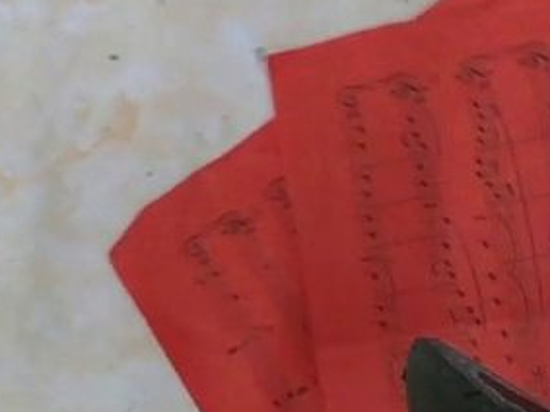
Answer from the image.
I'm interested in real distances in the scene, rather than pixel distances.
**How far do you reckon the spot at pixel (191, 117) is from the spot at pixel (18, 337)? Answer in a sentence.**
Going straight from the spot at pixel (191, 117) to the spot at pixel (18, 337) covers 10.7 centimetres.

**how far away is the spot at pixel (164, 271) from the spot at pixel (197, 125)
Answer in a sentence.**
A string stretched from the spot at pixel (197, 125) to the spot at pixel (164, 271) would measure 5.5 centimetres.

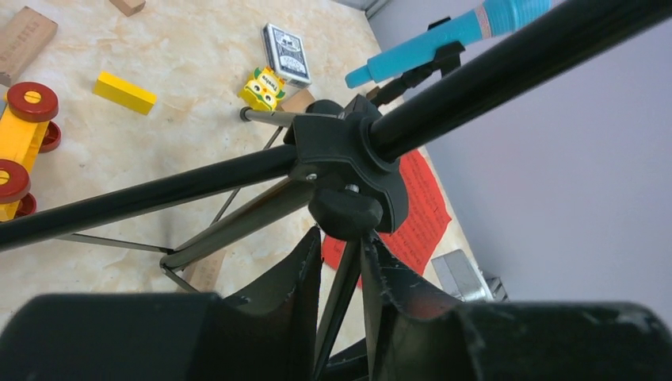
**How far do you reckon the spot at pixel (213, 64) is from the spot at pixel (147, 266)? Answer in a sentence.**
Going straight from the spot at pixel (213, 64) to the spot at pixel (147, 266) covers 26.7 centimetres.

**how far away is the spot at pixel (165, 175) from the spot at pixel (253, 145)
Answer in a sentence.**
A string stretched from the spot at pixel (253, 145) to the spot at pixel (165, 175) would measure 12.2 centimetres.

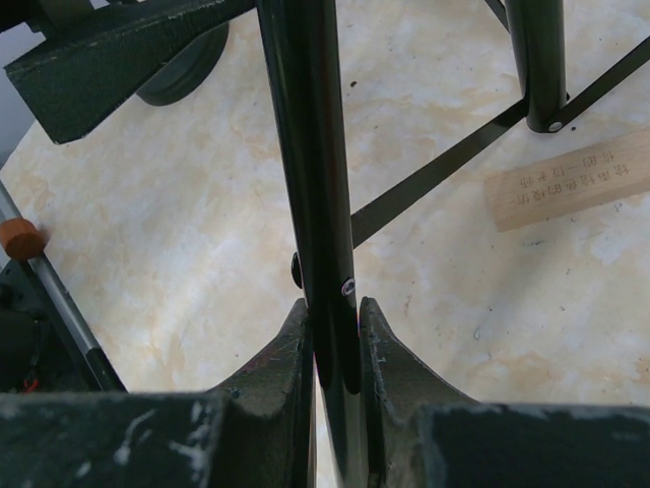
**How far do you reckon the spot at pixel (204, 78) is from the spot at pixel (455, 219)? Answer in a sentence.**
Going straight from the spot at pixel (204, 78) to the spot at pixel (455, 219) covers 25.7 centimetres.

**how far away is the spot at pixel (364, 188) from the spot at pixel (45, 21)
Answer in a sentence.**
A string stretched from the spot at pixel (45, 21) to the spot at pixel (364, 188) would measure 16.8 centimetres.

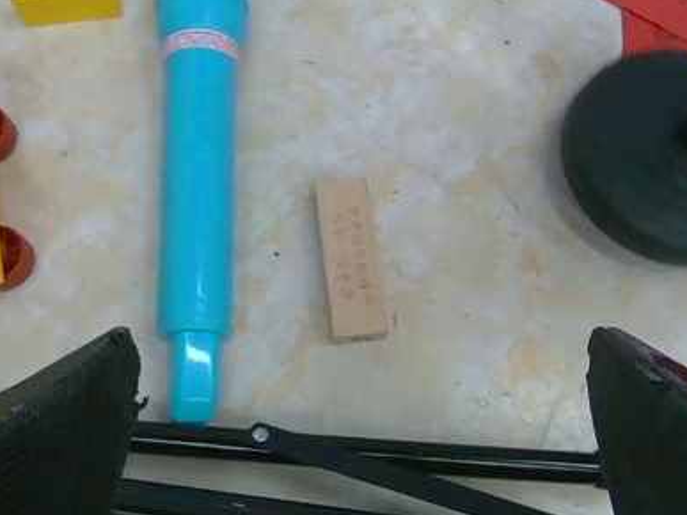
**How far do you reckon the spot at pixel (16, 432) is from the spot at pixel (82, 514)? Answer in a sentence.**
Going straight from the spot at pixel (16, 432) to the spot at pixel (82, 514) covers 2.8 centimetres.

**how far away is the spot at pixel (233, 450) from the spot at pixel (492, 316)
Answer in a sentence.**
A string stretched from the spot at pixel (492, 316) to the spot at pixel (233, 450) would measure 13.2 centimetres.

